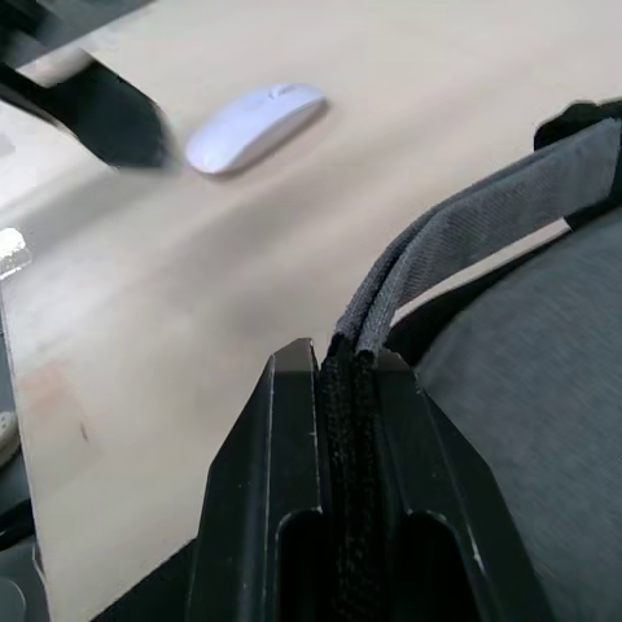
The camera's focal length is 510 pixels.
I need the grey fabric seen at (563, 369) at the mouse. Do I move it left or right in the picture?

left

Tell me: is the grey fabric seen at (563, 369) closer to or farther from the camera than the mouse?

closer

Up or down: where is the mouse in the image relative to the grey fabric seen at (563, 369)?

up

